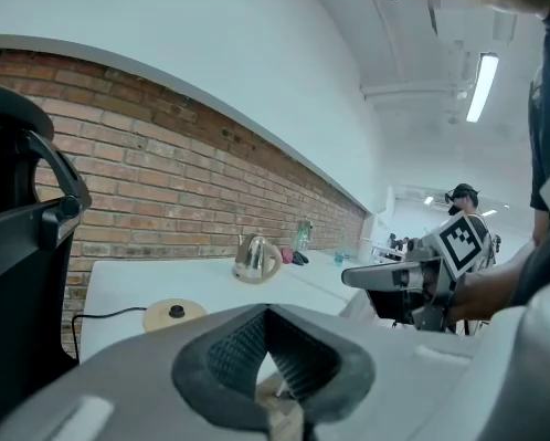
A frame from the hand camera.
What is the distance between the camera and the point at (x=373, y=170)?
Approximately 265.9 cm
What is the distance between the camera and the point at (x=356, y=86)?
Approximately 162.8 cm
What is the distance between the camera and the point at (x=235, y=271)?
Approximately 66.2 cm
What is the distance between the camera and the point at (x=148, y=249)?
Approximately 57.5 cm
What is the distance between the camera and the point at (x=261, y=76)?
Approximately 66.2 cm
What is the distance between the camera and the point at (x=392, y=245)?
Approximately 451.1 cm
